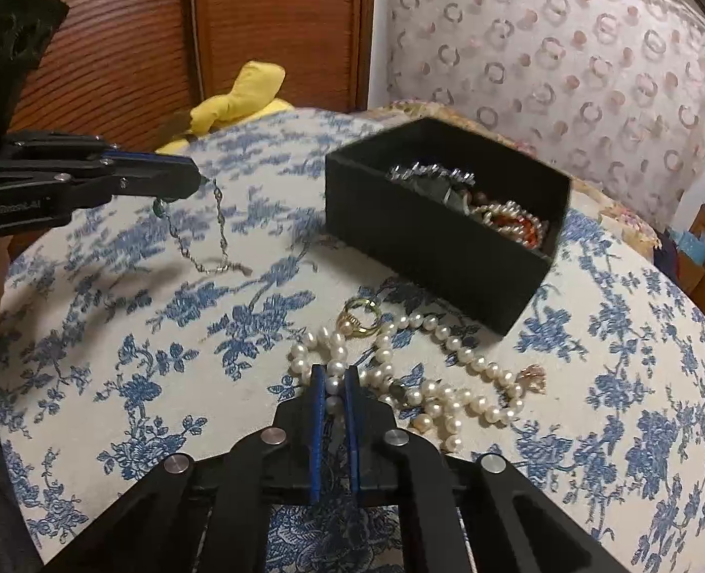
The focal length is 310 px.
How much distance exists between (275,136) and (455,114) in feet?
4.016

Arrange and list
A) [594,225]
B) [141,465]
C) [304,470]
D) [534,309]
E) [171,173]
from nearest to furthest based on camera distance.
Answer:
[304,470], [141,465], [171,173], [534,309], [594,225]

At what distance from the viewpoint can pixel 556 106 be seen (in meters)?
1.355

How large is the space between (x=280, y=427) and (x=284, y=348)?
0.064 metres

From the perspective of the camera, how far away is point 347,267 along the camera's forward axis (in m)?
0.183

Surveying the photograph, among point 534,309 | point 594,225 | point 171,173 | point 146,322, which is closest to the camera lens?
point 171,173

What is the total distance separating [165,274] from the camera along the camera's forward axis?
6.82 inches

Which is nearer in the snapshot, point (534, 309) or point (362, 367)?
point (362, 367)

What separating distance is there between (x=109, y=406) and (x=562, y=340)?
0.251 metres

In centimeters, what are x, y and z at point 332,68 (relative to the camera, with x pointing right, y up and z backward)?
(-6.6, 86.8, -102.1)

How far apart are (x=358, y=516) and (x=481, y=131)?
4.756 feet

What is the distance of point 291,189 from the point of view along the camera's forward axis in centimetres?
24.1

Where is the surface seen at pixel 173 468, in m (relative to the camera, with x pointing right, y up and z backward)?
(-0.044, -0.045, -0.058)

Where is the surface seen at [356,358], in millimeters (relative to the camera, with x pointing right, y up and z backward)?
(2, -34, -143)

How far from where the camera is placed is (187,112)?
47.1cm

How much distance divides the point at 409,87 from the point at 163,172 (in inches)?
90.12

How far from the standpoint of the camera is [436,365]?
0.142 metres

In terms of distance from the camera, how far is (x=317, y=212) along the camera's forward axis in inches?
8.62

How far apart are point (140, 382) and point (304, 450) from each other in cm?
10.6

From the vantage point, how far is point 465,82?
163.1cm

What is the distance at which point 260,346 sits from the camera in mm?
145

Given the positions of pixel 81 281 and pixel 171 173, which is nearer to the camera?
pixel 171 173

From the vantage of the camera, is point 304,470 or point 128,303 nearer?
point 304,470
